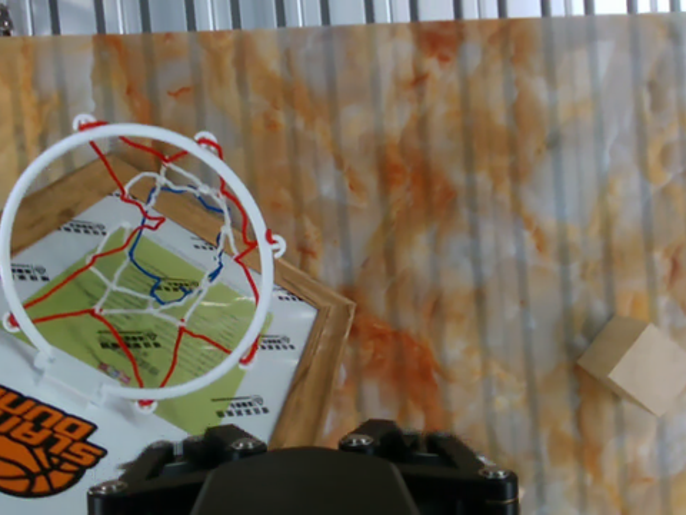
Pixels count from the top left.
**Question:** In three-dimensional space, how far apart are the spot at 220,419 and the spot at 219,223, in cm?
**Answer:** 21.7 cm

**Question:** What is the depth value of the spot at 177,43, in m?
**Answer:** 0.568 m

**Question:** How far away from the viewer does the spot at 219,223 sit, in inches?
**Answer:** 22.1 in

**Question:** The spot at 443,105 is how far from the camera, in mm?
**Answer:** 590 mm

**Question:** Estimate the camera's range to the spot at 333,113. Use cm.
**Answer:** 58.2 cm

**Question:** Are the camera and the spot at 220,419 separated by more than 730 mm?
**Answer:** No

